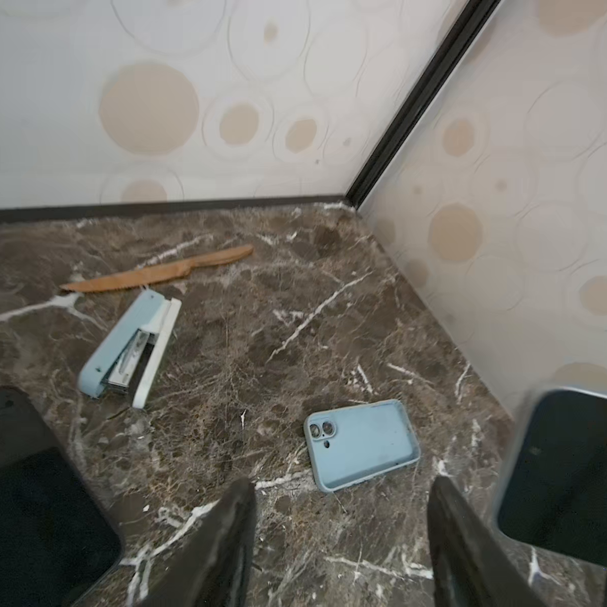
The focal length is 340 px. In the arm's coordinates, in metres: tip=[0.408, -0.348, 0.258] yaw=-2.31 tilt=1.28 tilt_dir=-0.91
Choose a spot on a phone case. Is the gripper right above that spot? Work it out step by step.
Phone case: pixel (360, 439)
Spot straight below the gripper: (169, 598)
Error right in the image ~ 0.164 m
Error up in the image ~ 0.139 m
Image right, in the arm's axes = (cos(yaw), sin(yaw)) = (cos(-2.31), sin(-2.31)) = (-0.674, -0.739)
Image up, in the arm's axes = (-sin(yaw), cos(yaw)) = (0.739, -0.674)
Move = error right * image right + error up * image up = 0.164 * (-0.674, -0.739) + 0.139 * (0.739, -0.674) = (-0.008, -0.215) m
Goal = tip + move = (0.408, -0.348) + (-0.008, -0.215) = (0.400, -0.563) m
Distance to move = sqrt((-0.008)**2 + (-0.215)**2) = 0.215 m
Lined up (within 0.02 m)? 0.215 >= 0.02, so no
